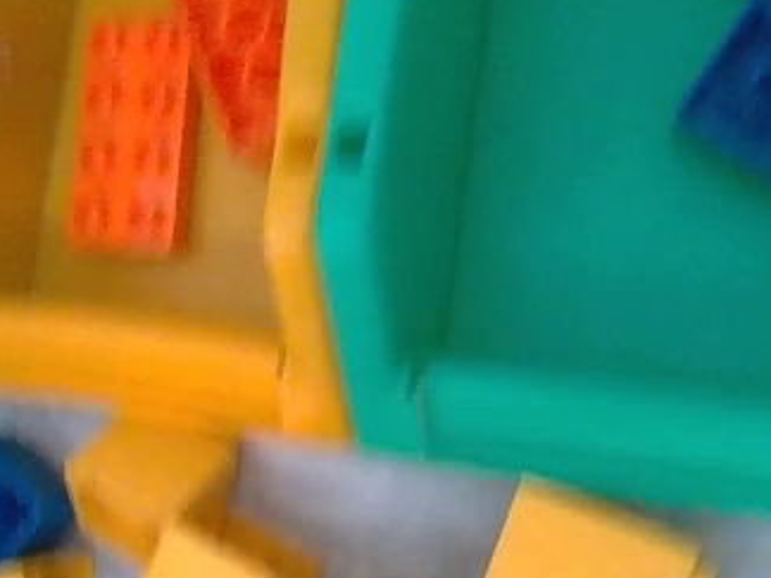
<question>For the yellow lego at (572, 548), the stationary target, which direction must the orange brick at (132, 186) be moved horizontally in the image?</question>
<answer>right</answer>
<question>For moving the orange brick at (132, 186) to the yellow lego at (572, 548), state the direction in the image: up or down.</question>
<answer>down</answer>
